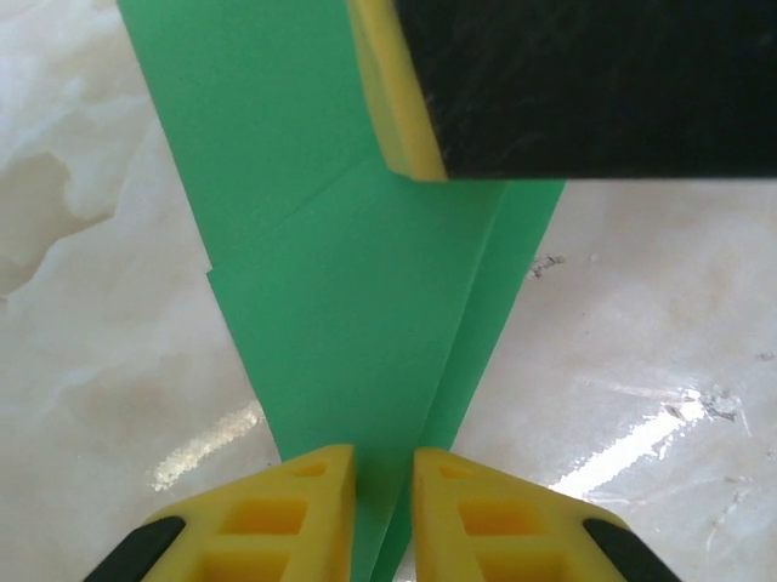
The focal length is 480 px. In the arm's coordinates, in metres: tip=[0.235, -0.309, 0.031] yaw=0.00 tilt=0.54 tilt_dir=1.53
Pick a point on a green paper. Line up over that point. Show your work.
Green paper: pixel (344, 303)
Where the gripper would land: (383, 455)
Gap right in the picture ≈ -0.009 m
Gap up in the picture ≈ 0.033 m
Picture right, in the arm's axes = (cos(yaw), sin(yaw)) = (cos(0.00), sin(0.00)) = (1.000, 0.000)
Picture up, in the arm's axes = (-sin(yaw), cos(yaw)) = (0.000, 1.000)
Move = gap right * picture right + gap up * picture up = -0.009 * (1.000, 0.000) + 0.033 * (0.000, 1.000) = (-0.009, 0.033) m
Goal = tip + move = (0.235, -0.309) + (-0.009, 0.033) = (0.226, -0.276) m
Distance to move = sqrt((-0.009)^2 + 0.033^2) = 0.034 m
Lined up to begin with (within 0.02 m)? 0.034 >= 0.02, so no
